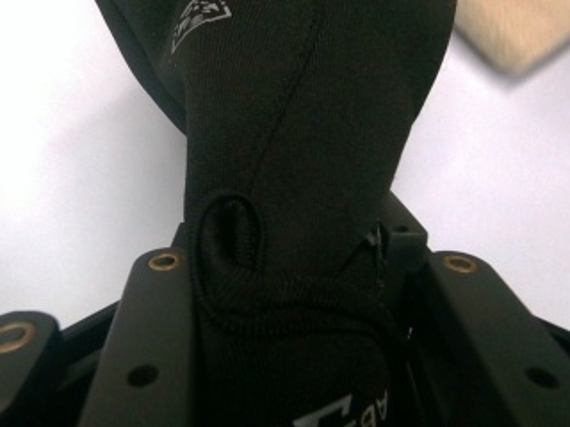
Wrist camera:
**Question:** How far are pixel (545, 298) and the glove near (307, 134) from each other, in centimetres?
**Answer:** 14.0

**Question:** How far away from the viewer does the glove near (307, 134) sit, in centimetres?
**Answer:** 7.6

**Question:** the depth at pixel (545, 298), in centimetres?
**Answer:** 16.0

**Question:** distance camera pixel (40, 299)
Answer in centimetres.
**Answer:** 13.7

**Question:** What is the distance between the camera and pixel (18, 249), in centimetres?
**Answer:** 14.1

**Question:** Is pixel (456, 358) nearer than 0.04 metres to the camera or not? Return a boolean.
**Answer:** False

